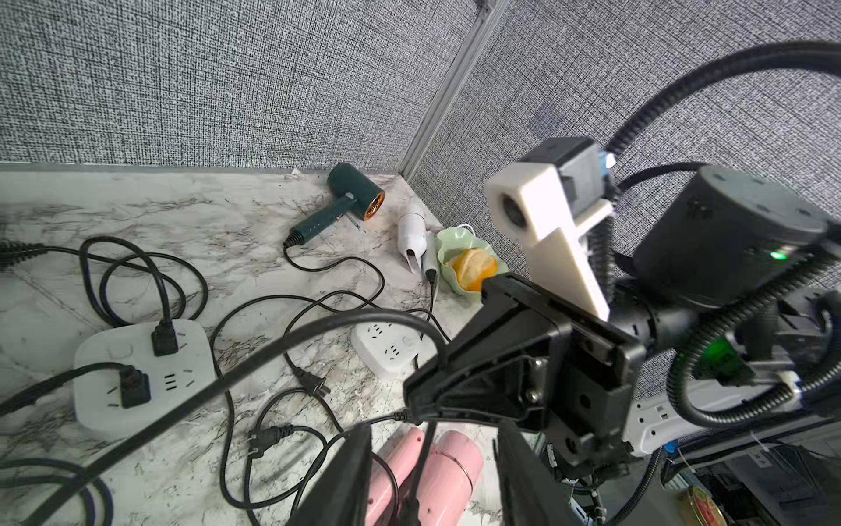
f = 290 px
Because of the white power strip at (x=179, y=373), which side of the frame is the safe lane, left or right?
right
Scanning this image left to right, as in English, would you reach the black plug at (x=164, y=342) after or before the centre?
before
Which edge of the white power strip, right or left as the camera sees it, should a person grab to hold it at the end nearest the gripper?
right
